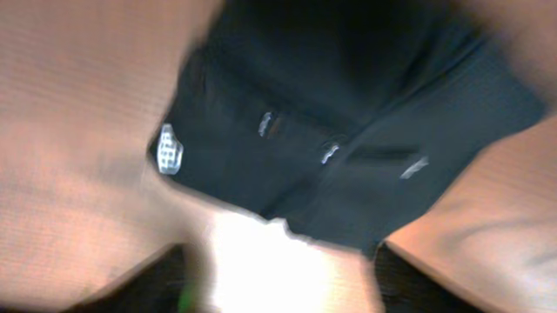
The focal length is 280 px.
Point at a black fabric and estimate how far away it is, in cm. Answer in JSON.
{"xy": [376, 78], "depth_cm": 19.9}
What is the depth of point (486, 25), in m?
0.194
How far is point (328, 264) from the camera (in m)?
0.270
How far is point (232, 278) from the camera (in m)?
0.273
